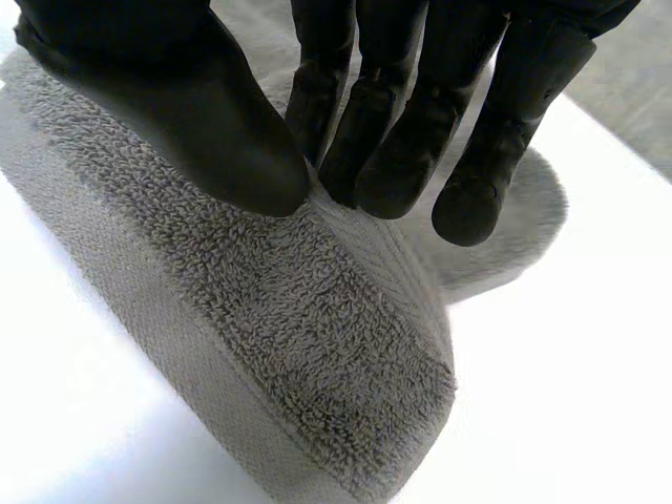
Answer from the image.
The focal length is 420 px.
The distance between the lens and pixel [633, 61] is 59 cm.
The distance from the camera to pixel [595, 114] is 63 cm.
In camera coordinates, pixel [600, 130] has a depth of 58 cm.
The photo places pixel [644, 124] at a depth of 59 cm.
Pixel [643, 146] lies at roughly 59 cm from the camera.
